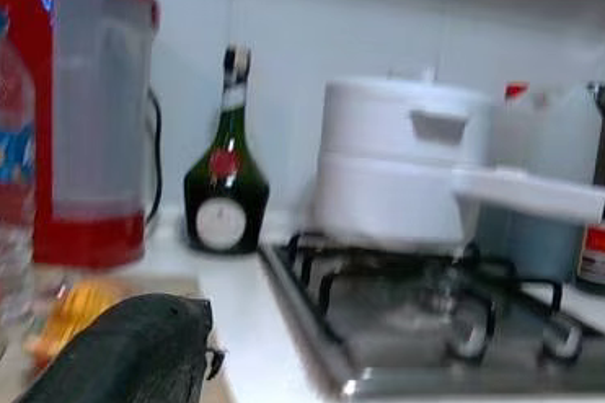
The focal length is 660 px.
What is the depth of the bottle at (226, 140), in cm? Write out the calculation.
True span ≈ 24.3 cm
Edges: (226, 49), (226, 253)
Span in pixels = 253 - 49 = 204 px
Depth = focal length × true span / span in pixels = 660 × 24.3 / 204 = 78.6 cm
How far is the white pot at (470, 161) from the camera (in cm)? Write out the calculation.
True span ≈ 16.4 cm
Edges: (462, 245), (477, 93)
Span in pixels = √((477 - 462)² + (245 - 93)²) = 153 px
Depth = focal length × true span / span in pixels = 660 × 16.4 / 153 = 70.7 cm
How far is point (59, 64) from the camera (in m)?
0.609
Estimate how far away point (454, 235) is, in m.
0.697
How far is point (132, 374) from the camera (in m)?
0.070
